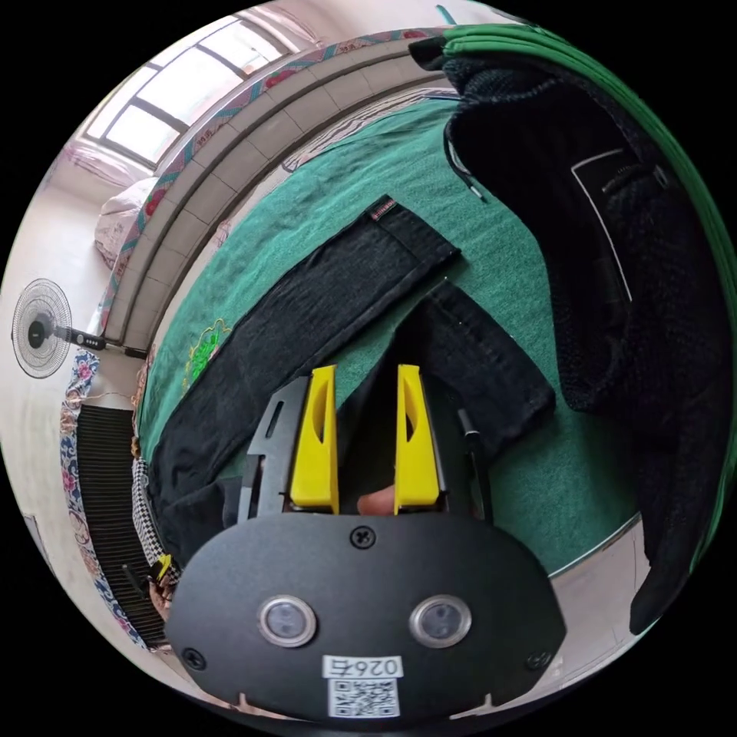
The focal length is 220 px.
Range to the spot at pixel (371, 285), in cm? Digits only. 21.9
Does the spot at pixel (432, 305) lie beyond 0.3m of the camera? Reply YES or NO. NO
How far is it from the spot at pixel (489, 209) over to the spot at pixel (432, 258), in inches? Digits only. 4.1
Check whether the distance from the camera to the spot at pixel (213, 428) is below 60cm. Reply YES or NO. YES
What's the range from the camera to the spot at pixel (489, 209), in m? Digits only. 0.180
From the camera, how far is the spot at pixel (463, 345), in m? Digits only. 0.165
